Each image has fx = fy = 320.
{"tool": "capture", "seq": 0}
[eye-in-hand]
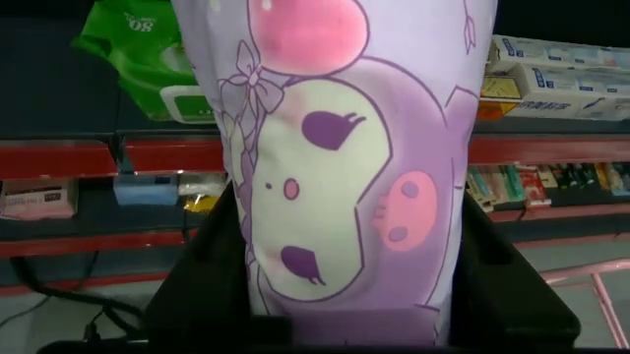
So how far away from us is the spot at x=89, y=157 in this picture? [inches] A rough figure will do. 12 in
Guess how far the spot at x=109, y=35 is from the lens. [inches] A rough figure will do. 8 in
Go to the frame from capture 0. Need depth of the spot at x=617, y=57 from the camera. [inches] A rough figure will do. 16 in
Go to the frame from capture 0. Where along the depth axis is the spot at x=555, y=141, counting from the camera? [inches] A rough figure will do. 16 in
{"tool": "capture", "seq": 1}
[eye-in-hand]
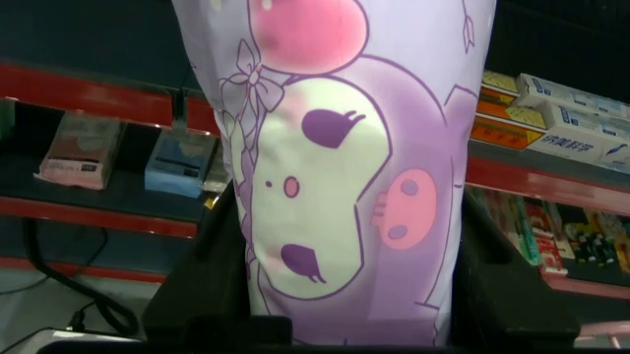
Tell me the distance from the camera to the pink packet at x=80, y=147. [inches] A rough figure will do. 27 in
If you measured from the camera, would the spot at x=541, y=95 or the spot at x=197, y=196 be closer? The spot at x=541, y=95
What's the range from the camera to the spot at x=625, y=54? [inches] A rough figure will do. 24 in
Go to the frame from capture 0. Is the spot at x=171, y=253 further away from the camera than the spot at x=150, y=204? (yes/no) Yes
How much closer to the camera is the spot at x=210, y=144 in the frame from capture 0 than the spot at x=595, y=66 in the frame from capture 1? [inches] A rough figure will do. 10 in
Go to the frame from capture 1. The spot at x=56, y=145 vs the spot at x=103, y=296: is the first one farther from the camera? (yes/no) No
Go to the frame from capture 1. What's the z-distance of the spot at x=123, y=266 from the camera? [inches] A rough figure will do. 39 in
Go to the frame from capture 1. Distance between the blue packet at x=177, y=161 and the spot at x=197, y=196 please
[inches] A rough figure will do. 3 in
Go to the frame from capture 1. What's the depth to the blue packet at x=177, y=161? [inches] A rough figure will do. 28 in
